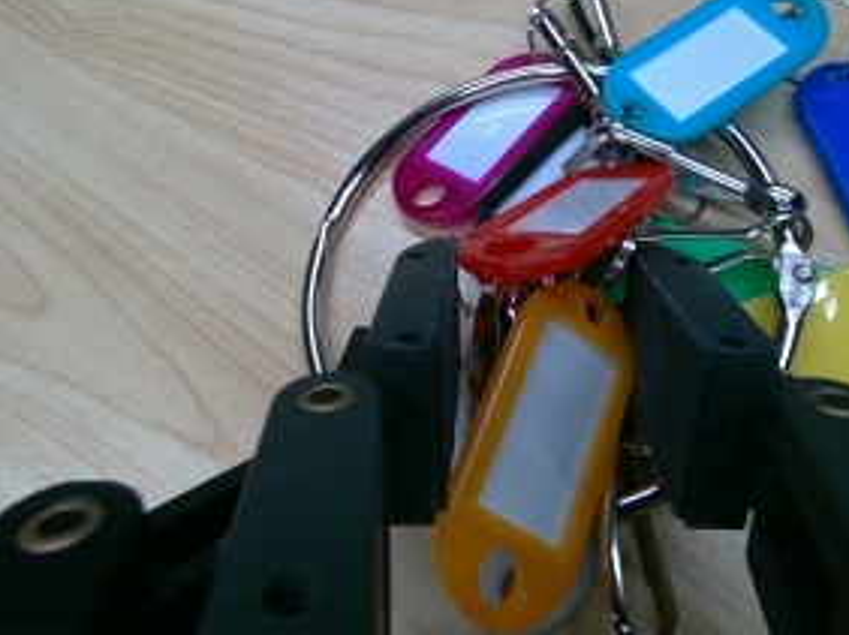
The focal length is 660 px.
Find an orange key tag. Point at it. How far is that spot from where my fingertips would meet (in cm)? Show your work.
Where the fingertips would meet: at (540, 324), depth ~ 11.2 cm
Orange key tag: at (537, 455), depth ~ 8.1 cm
Ahead = object depth - fingertip depth = 8.1 - 11.2 = -3.1 cm
Right of the fingertips ~ -0.3 cm
Down from the fingertips ~ 1.4 cm
Total distance = sqrt(ahead**2 + right**2 + down**2) = sqrt((-3.1)**2 + (-0.3)**2 + 1.4**2) = 3.4 cm
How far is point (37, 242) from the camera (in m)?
0.132
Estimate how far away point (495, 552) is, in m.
0.079
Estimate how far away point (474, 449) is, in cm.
8.1
